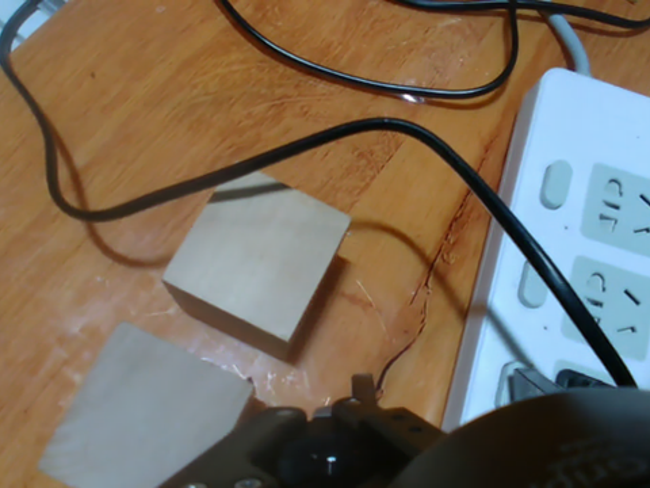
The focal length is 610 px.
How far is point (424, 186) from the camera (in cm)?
27.9
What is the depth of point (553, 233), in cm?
24.5
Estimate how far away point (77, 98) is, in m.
0.274
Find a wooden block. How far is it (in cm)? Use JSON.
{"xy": [257, 250], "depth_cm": 21.0}
